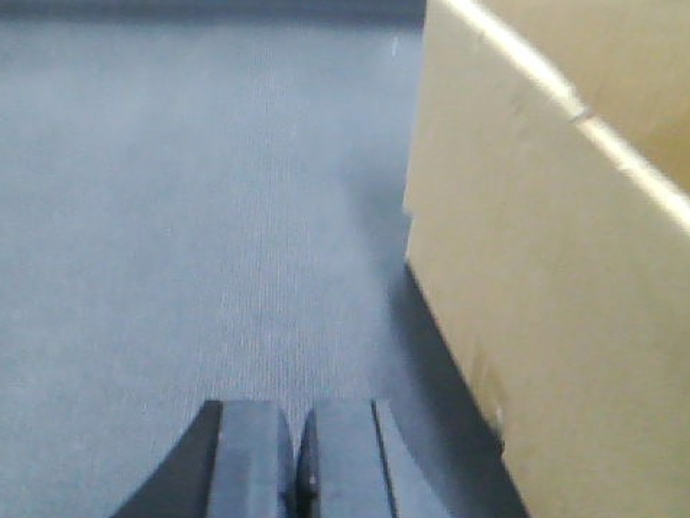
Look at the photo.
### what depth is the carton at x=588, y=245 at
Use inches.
Estimated at 10.5 in.

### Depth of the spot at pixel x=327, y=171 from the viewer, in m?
Its depth is about 0.611 m.

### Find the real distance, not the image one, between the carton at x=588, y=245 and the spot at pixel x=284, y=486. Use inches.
roughly 8.1 in

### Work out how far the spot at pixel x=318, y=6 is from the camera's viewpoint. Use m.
Looks like 0.871 m.

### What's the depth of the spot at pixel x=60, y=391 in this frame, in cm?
It's 38.8 cm away.

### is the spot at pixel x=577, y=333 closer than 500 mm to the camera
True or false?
True

